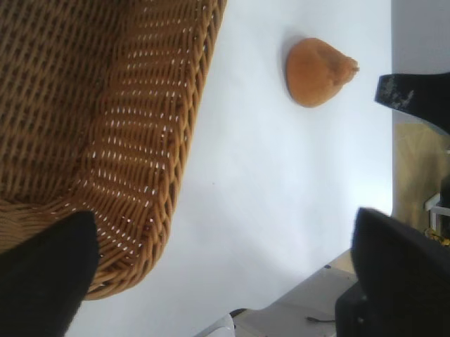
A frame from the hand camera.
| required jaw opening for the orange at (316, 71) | 0.076 metres |
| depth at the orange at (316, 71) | 0.421 metres |
